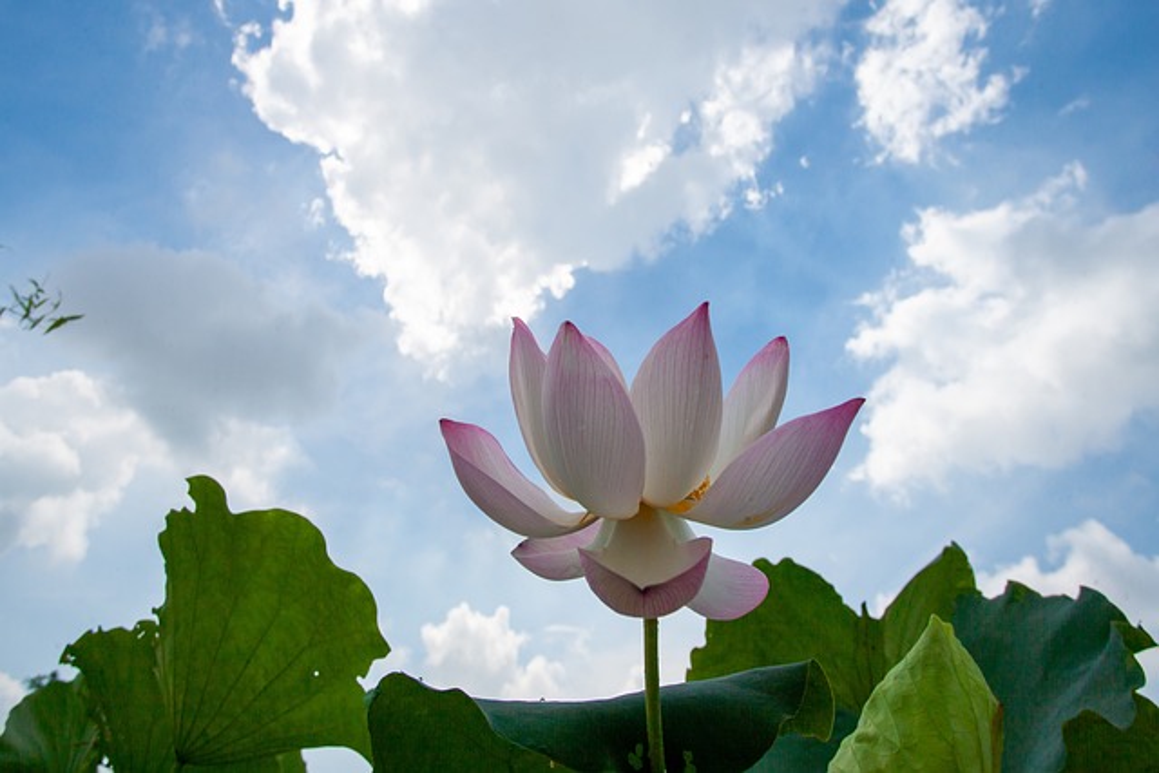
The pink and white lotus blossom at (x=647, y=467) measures 193mm across.
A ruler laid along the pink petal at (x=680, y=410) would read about 100mm.
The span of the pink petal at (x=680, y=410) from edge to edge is 45mm.
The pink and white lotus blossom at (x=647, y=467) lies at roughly 800mm from the camera.
